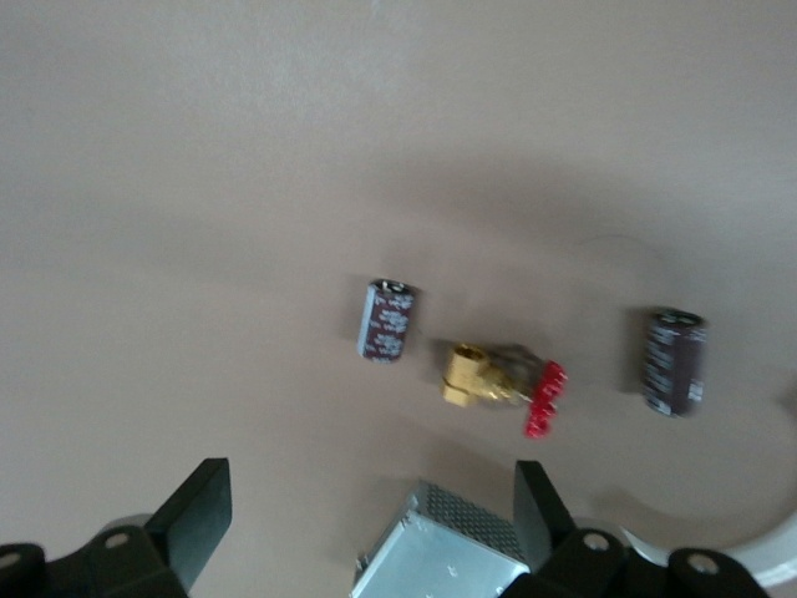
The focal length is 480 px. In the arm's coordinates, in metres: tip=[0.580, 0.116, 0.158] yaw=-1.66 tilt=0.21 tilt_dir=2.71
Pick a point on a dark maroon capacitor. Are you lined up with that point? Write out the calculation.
Dark maroon capacitor: pixel (389, 299)
Going straight down, the gripper lands at: (402, 337)
Gap right in the image ≈ -0.007 m
Gap up in the image ≈ 0.025 m
Image right, in the arm's axes = (cos(yaw), sin(yaw)) = (cos(-1.66), sin(-1.66)) = (-0.089, -0.996)
Image up, in the arm's axes = (-sin(yaw), cos(yaw)) = (0.996, -0.089)
Move = gap right × image right + gap up × image up = -0.007 × (-0.089, -0.996) + 0.025 × (0.996, -0.089) = (0.026, 0.005) m
New position = tip + move = (0.580, 0.116) + (0.026, 0.005) = (0.606, 0.121) m
Distance to move = √(0.026² + 0.005²) = 0.026 m
Lined up (within 0.02 m)? 0.026 ≥ 0.02, so no
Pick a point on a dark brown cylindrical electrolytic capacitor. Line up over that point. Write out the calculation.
Dark brown cylindrical electrolytic capacitor: pixel (676, 333)
Going straight down, the gripper lands at: (402, 337)
Gap right in the image ≈ 0.166 m
Gap up in the image ≈ 0.005 m
Image right, in the arm's axes = (cos(yaw), sin(yaw)) = (cos(-1.66), sin(-1.66)) = (-0.089, -0.996)
Image up, in the arm's axes = (-sin(yaw), cos(yaw)) = (0.996, -0.089)
Move = gap right × image right + gap up × image up = 0.166 × (-0.089, -0.996) + 0.005 × (0.996, -0.089) = (-0.010, -0.166) m
New position = tip + move = (0.580, 0.116) + (-0.010, -0.166) = (0.570, -0.050) m
Distance to move = √((-0.010)² + (-0.166)²) = 0.166 m
Lined up already (within 0.02 m)? 0.166 ≥ 0.02, so no
